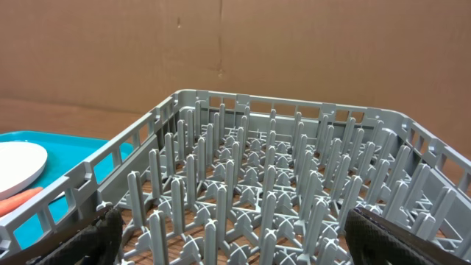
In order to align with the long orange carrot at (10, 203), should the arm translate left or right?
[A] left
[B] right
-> A
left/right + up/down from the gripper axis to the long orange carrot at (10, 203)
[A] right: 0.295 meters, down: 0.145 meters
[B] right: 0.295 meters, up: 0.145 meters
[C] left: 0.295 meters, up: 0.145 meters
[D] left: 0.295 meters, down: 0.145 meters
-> D
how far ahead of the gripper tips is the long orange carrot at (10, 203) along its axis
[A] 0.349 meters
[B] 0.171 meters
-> B
